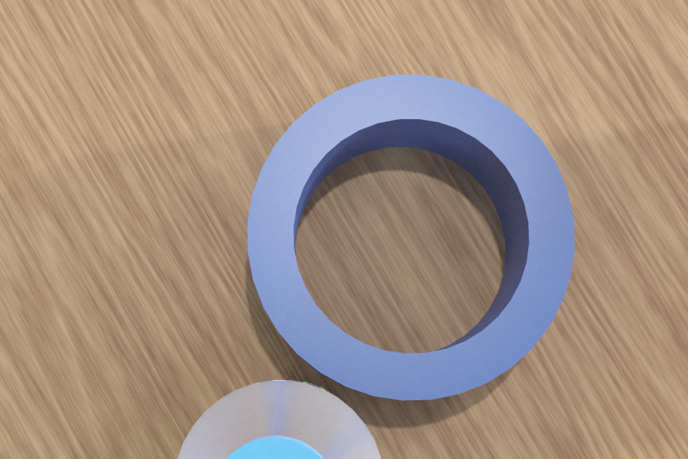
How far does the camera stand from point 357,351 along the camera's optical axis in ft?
1.25

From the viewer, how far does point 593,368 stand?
1.410 ft

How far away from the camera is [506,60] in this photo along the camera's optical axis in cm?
44.3

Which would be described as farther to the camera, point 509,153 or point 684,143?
point 684,143

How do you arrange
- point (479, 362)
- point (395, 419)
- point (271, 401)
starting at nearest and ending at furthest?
point (271, 401) < point (479, 362) < point (395, 419)

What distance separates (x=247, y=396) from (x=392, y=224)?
0.14 metres

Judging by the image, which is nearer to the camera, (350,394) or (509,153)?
(509,153)

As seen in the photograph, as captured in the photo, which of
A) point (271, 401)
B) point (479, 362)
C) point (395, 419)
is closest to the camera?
point (271, 401)

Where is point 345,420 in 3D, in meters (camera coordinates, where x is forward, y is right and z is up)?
(0.314, 0.000, -0.050)

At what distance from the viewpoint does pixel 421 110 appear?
1.282 feet

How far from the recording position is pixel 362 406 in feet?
1.40

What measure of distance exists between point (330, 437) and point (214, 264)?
5.58 inches

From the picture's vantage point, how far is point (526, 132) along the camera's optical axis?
0.39m

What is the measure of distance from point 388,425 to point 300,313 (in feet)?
0.22

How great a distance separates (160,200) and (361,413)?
0.345 ft

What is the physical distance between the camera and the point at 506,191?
40.8 centimetres

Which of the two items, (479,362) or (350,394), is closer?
(479,362)

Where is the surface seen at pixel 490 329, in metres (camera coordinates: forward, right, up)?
(0.382, 0.047, -0.032)

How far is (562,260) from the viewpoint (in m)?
0.39

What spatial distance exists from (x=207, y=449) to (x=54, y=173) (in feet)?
0.54

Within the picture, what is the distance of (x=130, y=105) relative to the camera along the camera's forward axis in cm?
43.7

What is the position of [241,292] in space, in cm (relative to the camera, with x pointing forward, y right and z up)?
(43.0, -3.7, -2.2)
